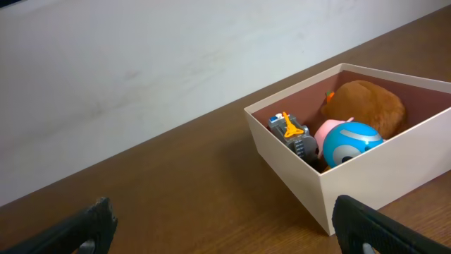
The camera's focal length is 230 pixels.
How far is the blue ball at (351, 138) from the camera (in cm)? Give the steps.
Real size ≈ 5.7 cm
Edges: (323, 152), (372, 128)
Size in pixels = √((372 - 323)² + (152 - 128)²) = 55 px
Depth = focal length · real size / size in pixels = 230 · 5.7 / 55 = 23.8 cm
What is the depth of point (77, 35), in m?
0.49
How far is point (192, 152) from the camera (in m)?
0.49
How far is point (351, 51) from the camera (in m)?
0.68
